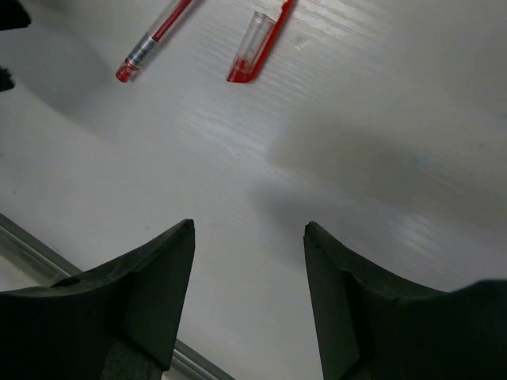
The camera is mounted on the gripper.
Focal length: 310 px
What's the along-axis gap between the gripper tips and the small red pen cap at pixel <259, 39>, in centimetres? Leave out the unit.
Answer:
7.2
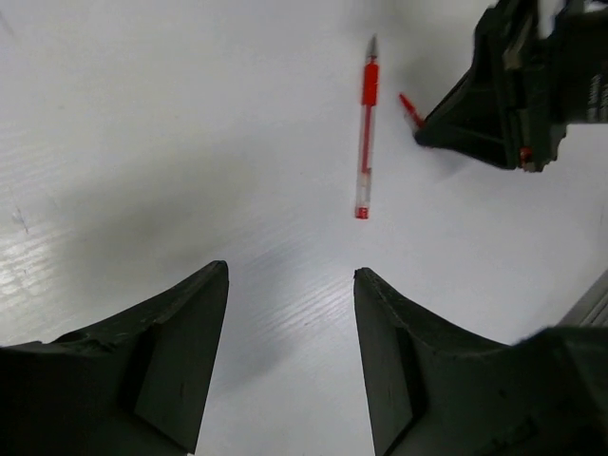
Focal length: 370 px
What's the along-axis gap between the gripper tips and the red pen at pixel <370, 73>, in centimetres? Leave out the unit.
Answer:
18.1
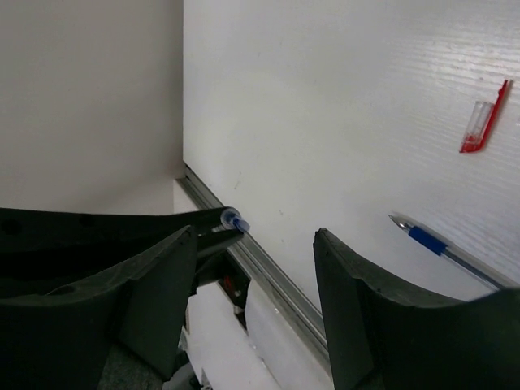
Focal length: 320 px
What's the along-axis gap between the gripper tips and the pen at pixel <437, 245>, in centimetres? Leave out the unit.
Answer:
4.8
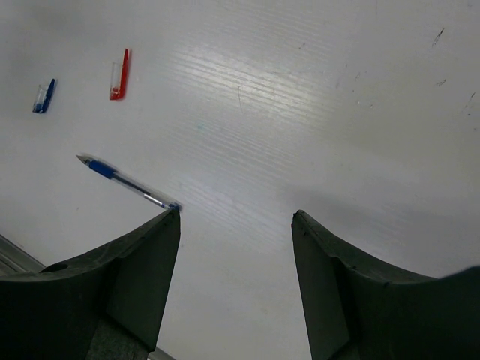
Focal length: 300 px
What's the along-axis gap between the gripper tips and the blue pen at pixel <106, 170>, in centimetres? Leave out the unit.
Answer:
12.1
